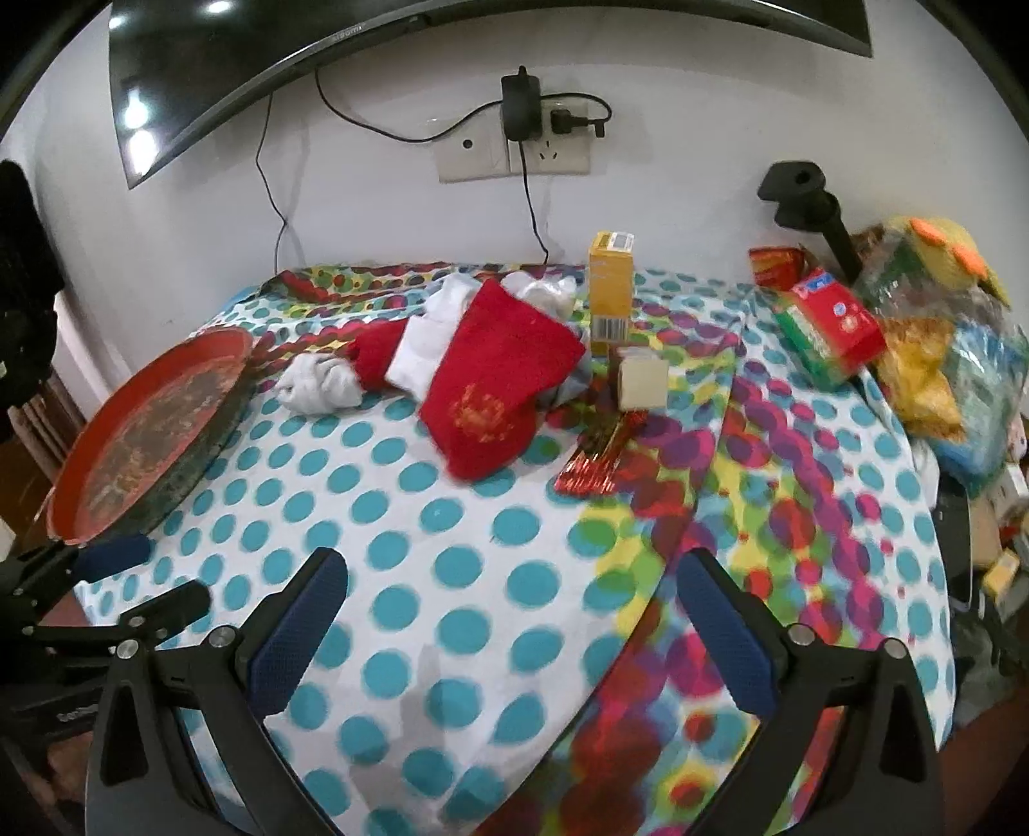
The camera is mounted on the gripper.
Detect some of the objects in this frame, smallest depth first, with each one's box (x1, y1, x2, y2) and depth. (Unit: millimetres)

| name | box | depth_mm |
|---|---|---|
| red cloth | [419, 280, 585, 480] | 201 |
| small beige box | [612, 346, 669, 411] | 213 |
| red shiny snack wrapper | [554, 411, 648, 498] | 219 |
| red green snack package | [776, 269, 886, 389] | 227 |
| yellow box | [588, 232, 634, 356] | 242 |
| white sock | [275, 352, 363, 415] | 258 |
| black power adapter | [501, 66, 543, 142] | 270 |
| red cloth | [350, 318, 407, 392] | 273 |
| white wall socket | [508, 100, 593, 175] | 338 |
| white wall socket | [428, 109, 511, 183] | 347 |
| red shiny snack wrapper | [749, 247, 806, 291] | 352 |

